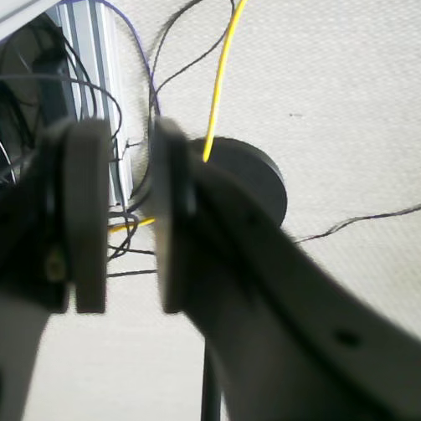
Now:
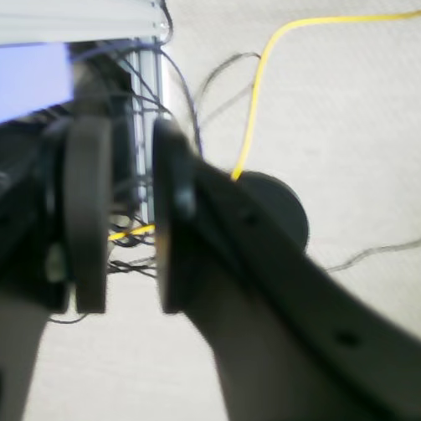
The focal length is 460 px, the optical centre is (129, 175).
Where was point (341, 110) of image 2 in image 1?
[333, 64]
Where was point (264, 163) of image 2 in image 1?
[235, 128]
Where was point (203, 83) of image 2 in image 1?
[159, 32]
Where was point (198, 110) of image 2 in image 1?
[154, 66]
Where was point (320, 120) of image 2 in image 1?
[307, 75]
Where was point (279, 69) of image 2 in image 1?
[256, 13]
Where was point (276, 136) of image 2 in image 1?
[252, 95]
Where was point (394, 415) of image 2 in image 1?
on the gripper
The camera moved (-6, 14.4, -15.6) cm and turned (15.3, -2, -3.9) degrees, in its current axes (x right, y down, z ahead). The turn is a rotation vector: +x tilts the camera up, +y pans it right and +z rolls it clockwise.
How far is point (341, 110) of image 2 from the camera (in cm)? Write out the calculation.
In image 1: (333, 64)
Lens distortion: small
Without the rotation = (333, 64) rotated by (-15.3, 2, 3.9) degrees = (350, 203)
Parallax in y = 203 - 110 = 93 px
Pixels from centre = 203 - 175 = 28 px
Depth = (focal length * move down - pixels from centre * move ahead) / parallax = (460 * 14.4 - 28 * (-15.6)) / 93 = (6624 - (-436.8)) / 93 = 7060.8 / 93 = 75.9 cm
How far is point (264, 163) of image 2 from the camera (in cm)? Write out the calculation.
In image 1: (235, 128)
Lens distortion: small
Without the rotation = (235, 128) rotated by (-15.3, 2, 3.9) degrees = (252, 260)
Parallax in y = 260 - 163 = 97 px
Pixels from centre = 260 - 175 = 85 px
Depth = (focal length * move down - pixels from centre * move ahead) / parallax = (460 * 14.4 - 85 * (-15.6)) / 97 = (6624 - (-1326)) / 97 = 7950 / 97 = 82.0 cm
